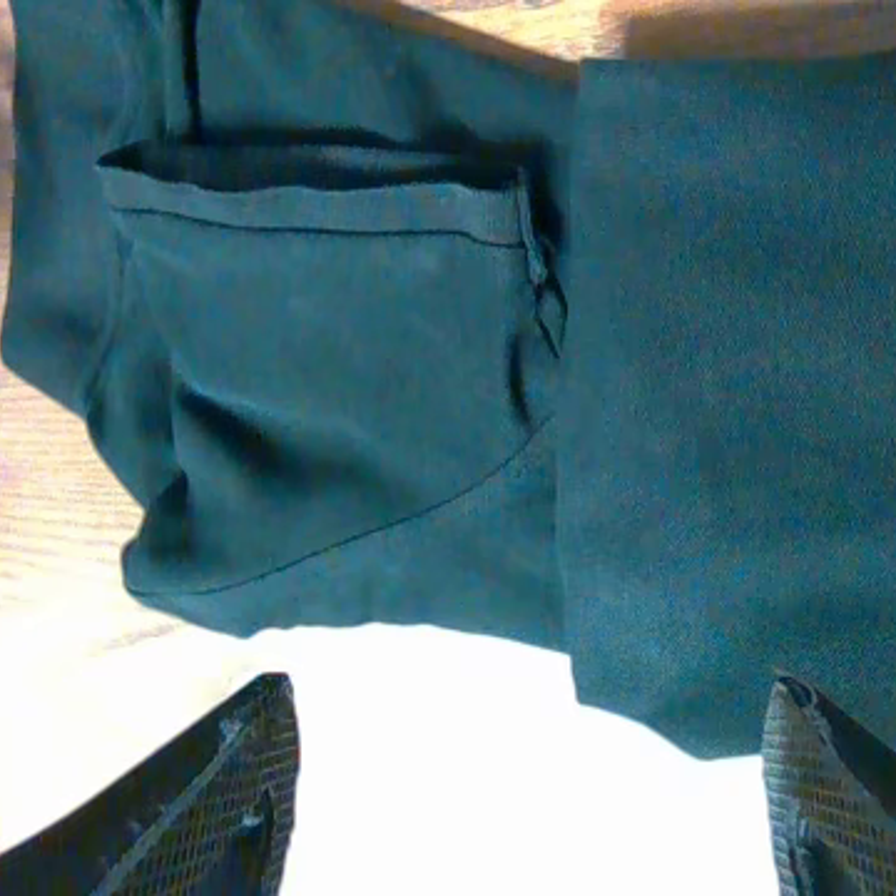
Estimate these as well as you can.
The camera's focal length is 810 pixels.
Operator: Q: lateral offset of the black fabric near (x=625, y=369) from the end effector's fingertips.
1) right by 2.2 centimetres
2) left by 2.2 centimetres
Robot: 1) right by 2.2 centimetres
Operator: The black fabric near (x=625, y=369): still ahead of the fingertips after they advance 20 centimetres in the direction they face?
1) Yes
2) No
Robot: 2) No
